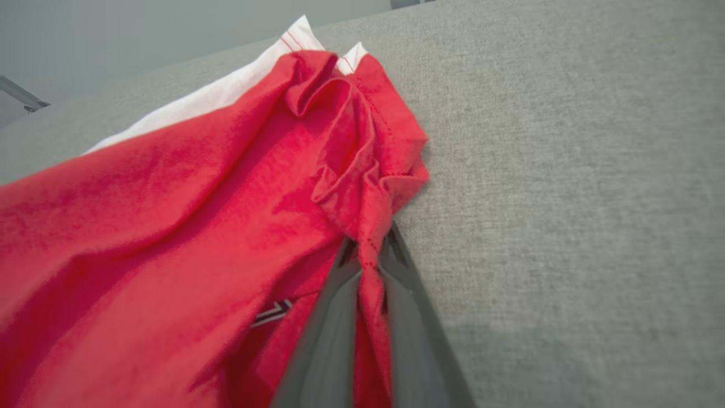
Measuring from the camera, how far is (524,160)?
103 millimetres

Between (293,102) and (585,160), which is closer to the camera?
(585,160)

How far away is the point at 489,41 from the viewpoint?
143mm

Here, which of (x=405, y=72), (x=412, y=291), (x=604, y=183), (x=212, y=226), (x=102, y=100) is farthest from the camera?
(x=102, y=100)

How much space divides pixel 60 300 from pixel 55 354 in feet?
0.064

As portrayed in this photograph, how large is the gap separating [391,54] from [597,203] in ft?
0.412

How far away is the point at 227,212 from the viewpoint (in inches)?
4.55

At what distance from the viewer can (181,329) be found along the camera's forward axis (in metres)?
0.089

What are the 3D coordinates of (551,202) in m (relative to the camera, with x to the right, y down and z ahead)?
(0.064, 0.000, 0.093)

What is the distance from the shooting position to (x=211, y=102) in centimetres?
14.0

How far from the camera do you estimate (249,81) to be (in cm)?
14.0

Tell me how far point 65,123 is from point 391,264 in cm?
34.2

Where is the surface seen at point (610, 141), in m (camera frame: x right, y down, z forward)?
(0.090, -0.022, 0.098)

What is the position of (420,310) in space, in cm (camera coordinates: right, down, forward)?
(1.3, 2.5, 6.4)

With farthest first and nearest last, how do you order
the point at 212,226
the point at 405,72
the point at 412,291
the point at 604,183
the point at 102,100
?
the point at 102,100 → the point at 405,72 → the point at 212,226 → the point at 604,183 → the point at 412,291

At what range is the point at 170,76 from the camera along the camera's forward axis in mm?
232

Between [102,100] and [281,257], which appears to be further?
[102,100]

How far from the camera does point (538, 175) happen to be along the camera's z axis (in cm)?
9.9

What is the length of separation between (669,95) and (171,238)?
20.4cm

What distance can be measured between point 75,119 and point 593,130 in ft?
1.244

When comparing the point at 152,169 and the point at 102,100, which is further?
the point at 102,100

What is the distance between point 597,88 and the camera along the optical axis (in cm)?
11.0

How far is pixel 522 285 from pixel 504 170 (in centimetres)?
4.2
